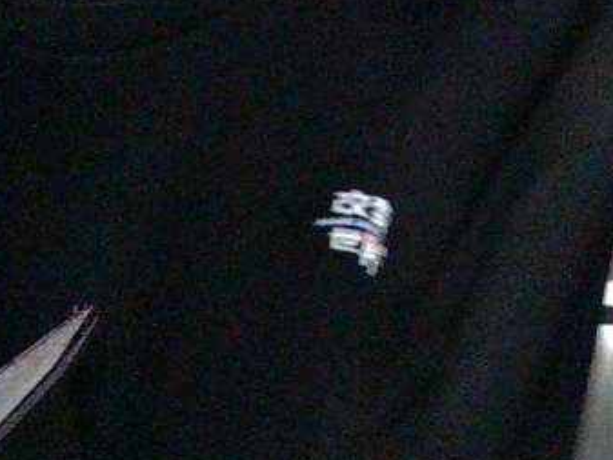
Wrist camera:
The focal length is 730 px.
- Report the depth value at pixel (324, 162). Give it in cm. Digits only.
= 27
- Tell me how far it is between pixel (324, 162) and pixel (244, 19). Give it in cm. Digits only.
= 6
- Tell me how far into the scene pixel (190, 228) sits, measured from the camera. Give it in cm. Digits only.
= 28
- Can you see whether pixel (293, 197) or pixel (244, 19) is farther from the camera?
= pixel (293, 197)
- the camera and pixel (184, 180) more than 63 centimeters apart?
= No.
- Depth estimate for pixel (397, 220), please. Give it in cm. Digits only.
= 28
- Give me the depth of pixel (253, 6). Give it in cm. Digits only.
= 23
